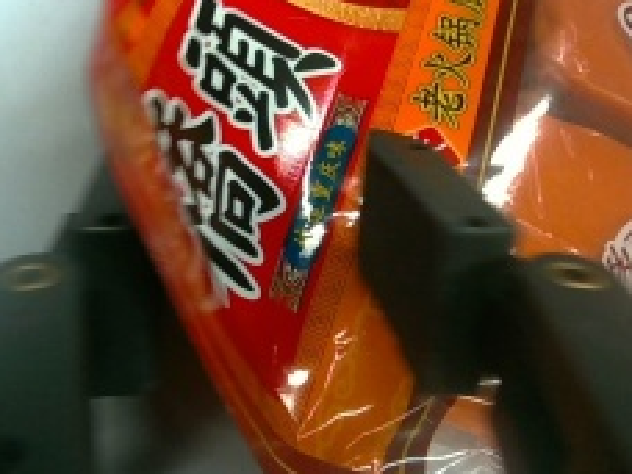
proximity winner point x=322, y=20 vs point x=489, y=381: Point x=489, y=381.
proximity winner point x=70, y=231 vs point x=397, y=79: Point x=70, y=231.
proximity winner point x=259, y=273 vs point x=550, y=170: Point x=259, y=273.
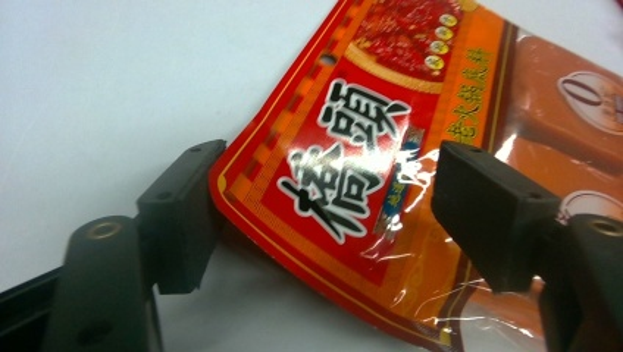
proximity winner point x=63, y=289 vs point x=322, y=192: Point x=63, y=289.
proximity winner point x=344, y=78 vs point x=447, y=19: Point x=344, y=78.
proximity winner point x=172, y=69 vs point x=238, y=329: Point x=238, y=329.
